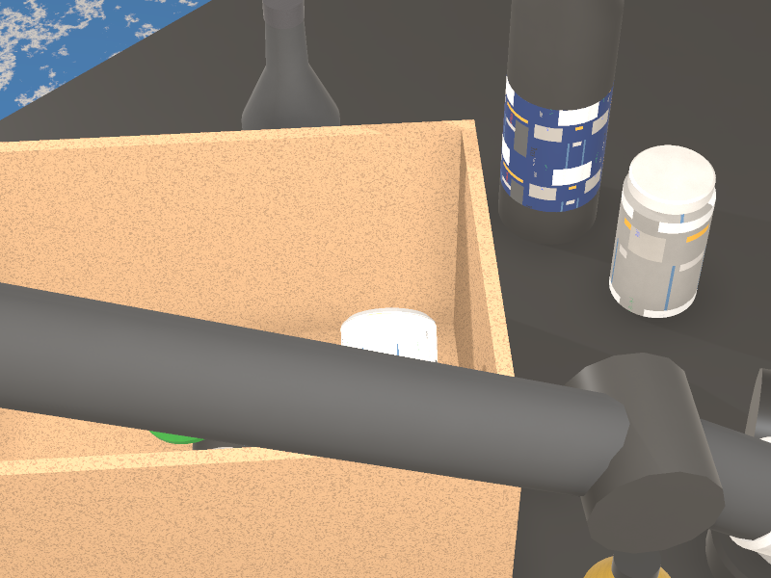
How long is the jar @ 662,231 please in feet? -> 0.5
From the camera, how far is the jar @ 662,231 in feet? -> 4.1
